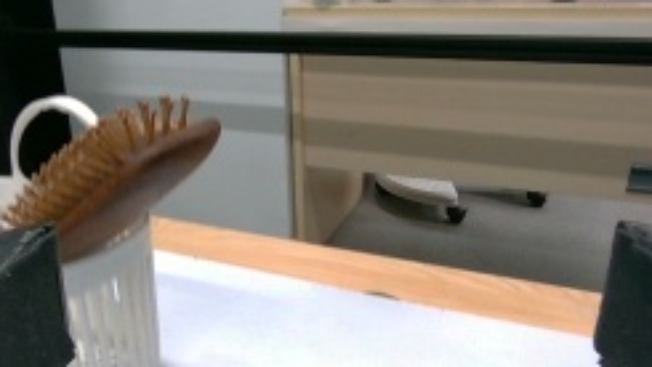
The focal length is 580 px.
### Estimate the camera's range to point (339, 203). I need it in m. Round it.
Depth: 1.9 m.

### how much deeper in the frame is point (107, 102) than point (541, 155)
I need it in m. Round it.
0.3 m.

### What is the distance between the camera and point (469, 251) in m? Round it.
The camera is 1.8 m from point (469, 251).

